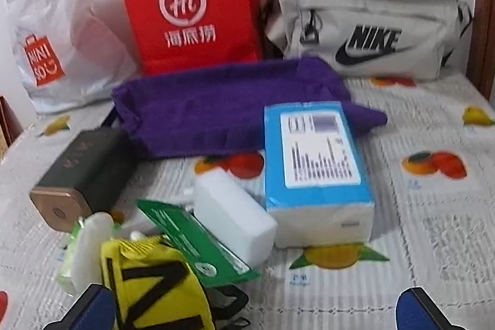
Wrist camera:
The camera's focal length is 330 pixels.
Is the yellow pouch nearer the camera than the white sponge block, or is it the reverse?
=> The yellow pouch, by the look of it.
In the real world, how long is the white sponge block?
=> About 89 millimetres, I think.
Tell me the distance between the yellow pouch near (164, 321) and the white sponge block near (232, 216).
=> Estimated: 95 millimetres.
